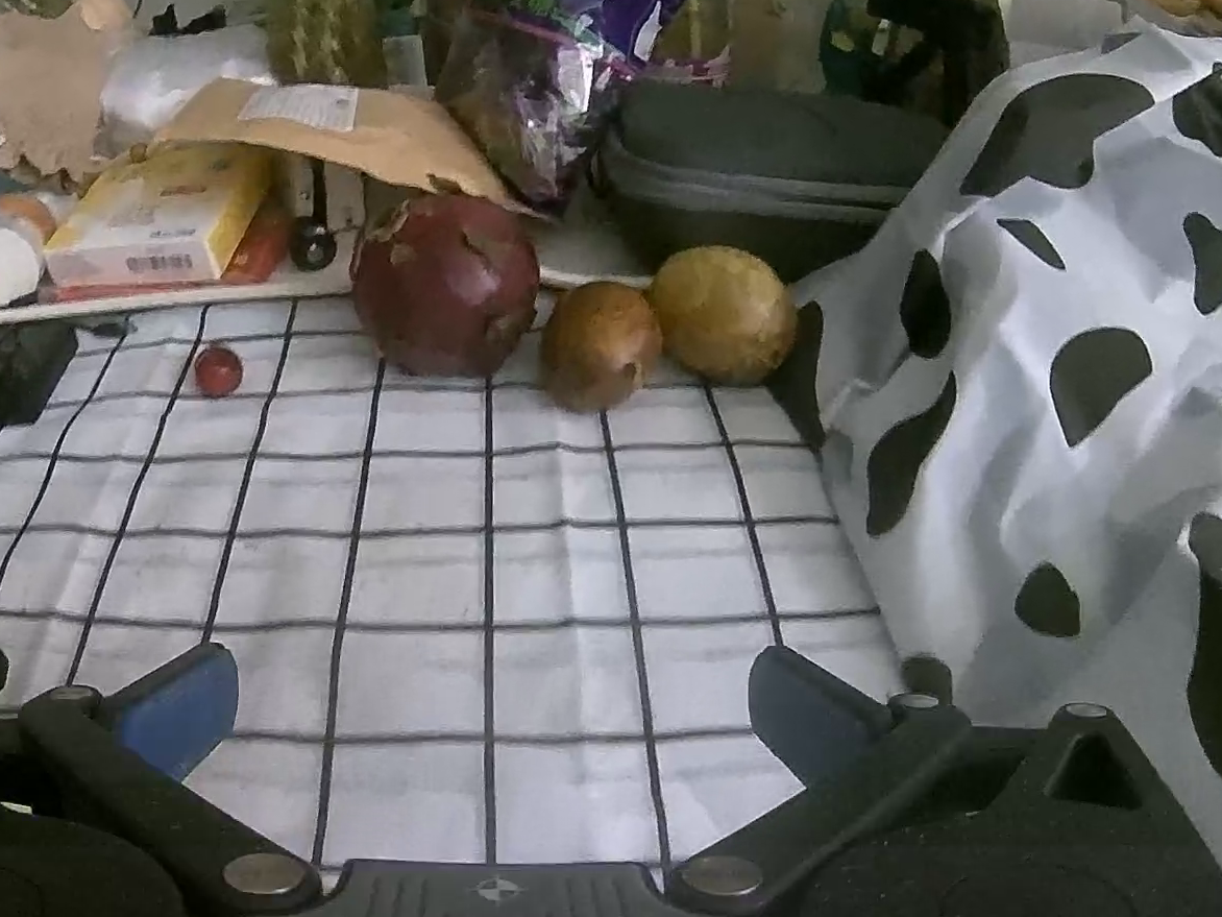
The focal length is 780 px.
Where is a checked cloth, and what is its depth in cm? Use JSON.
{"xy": [507, 551], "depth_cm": 26.1}
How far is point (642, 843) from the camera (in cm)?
18.8
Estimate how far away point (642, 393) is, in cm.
31.7
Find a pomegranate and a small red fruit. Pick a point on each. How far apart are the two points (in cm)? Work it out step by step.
Pomegranate: at (447, 285), depth ≈ 28.8 cm
Small red fruit: at (218, 370), depth ≈ 31.7 cm
Difference across the image ≈ 10.4 cm
Depth difference = 31.7 - 28.8 = 2.9 cm
Distance = sqrt(difference across the image^2 + depth difference^2) = sqrt(10.4^2 + 2.9^2) = 10.8 cm
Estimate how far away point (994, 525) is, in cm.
21.3
